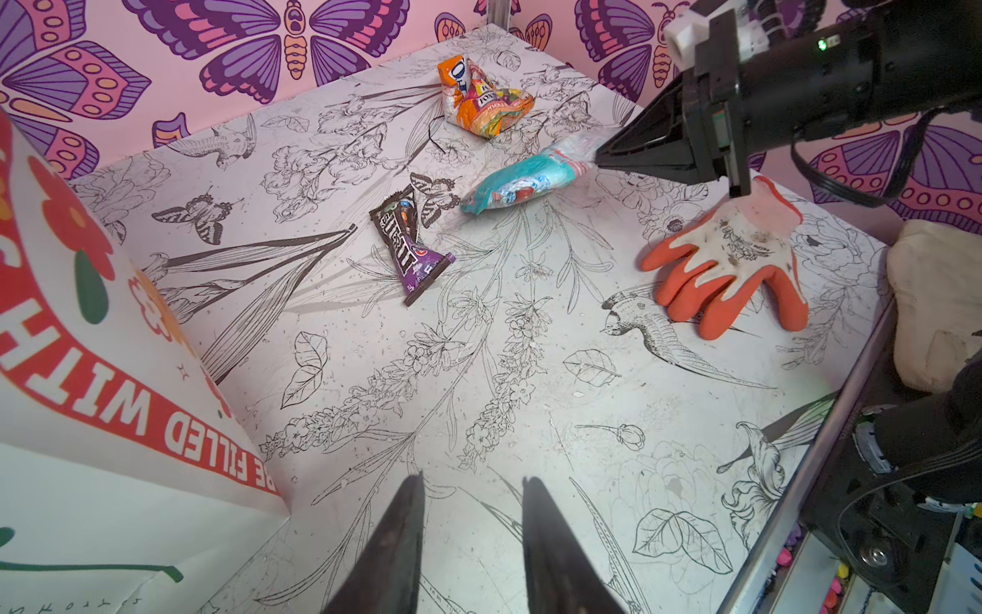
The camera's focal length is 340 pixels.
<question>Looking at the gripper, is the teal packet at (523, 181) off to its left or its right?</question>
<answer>right</answer>
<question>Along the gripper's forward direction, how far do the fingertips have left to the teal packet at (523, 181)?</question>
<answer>27.1 cm</answer>
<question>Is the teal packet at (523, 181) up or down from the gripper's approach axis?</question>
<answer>up</answer>
